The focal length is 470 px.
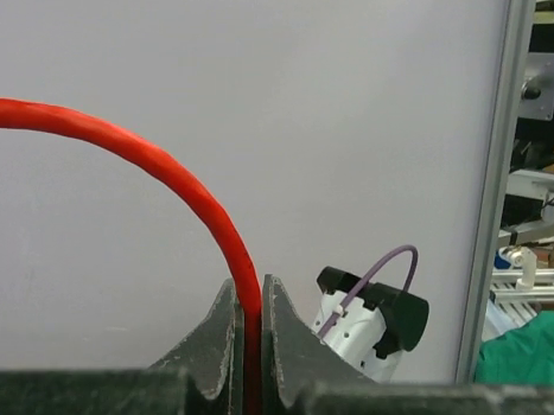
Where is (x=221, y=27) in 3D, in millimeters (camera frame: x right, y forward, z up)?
(-84, 703, 268)

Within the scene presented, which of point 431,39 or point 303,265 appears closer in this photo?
point 431,39

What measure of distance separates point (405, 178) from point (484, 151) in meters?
0.128

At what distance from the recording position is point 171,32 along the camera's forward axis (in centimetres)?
70.8

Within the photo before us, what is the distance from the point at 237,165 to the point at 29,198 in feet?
1.237

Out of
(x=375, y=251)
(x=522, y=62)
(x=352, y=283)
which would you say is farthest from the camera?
(x=375, y=251)

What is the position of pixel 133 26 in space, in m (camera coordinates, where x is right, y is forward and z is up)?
(-0.218, 0.707, 0.274)

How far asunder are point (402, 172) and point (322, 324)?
0.371 m

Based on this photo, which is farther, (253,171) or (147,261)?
(147,261)

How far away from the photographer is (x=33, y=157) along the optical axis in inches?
30.55

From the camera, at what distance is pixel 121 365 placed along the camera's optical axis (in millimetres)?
902

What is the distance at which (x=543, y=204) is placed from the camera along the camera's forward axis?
1.024 m

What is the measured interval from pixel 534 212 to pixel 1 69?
111.1 cm

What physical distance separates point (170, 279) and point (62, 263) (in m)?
0.203

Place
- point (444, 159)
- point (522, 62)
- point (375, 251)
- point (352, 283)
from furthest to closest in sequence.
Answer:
point (375, 251) → point (444, 159) → point (522, 62) → point (352, 283)

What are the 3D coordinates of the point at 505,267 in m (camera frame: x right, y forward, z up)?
(0.680, 1.389, -0.179)

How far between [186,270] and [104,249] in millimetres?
153

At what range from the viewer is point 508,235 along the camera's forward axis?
107.0 centimetres

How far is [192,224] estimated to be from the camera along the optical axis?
803 mm

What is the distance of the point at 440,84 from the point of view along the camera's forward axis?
71.7cm

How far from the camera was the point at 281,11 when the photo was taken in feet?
2.275

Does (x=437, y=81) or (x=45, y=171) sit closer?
(x=437, y=81)

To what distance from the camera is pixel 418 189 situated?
768 mm
